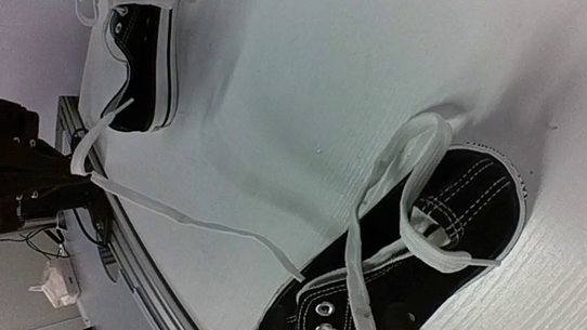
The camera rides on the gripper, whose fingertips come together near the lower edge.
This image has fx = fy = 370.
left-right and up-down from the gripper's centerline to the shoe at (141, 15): 190 mm left / 47 mm up
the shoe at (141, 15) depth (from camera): 311 mm
